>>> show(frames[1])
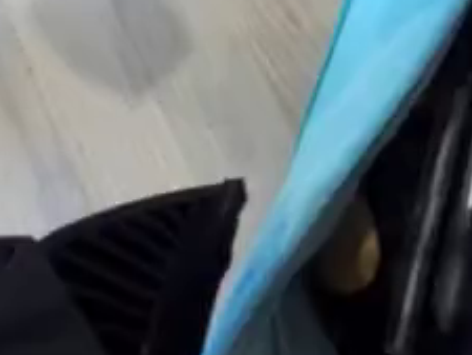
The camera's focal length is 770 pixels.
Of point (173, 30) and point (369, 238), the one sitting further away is point (173, 30).
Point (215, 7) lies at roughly 327 mm from the camera.
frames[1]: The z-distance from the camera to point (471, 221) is 249 mm.
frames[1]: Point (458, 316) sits 252 mm from the camera.
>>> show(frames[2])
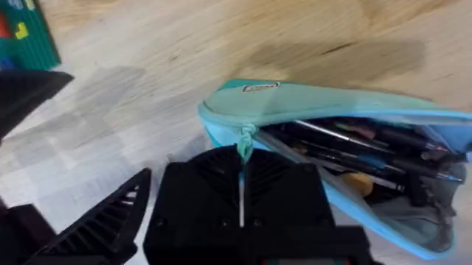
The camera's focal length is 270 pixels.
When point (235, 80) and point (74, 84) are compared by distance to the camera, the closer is point (235, 80).
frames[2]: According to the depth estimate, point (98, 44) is 324 mm from the camera.
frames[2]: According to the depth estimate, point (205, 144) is 309 mm from the camera.
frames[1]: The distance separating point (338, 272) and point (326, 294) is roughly 12 mm.
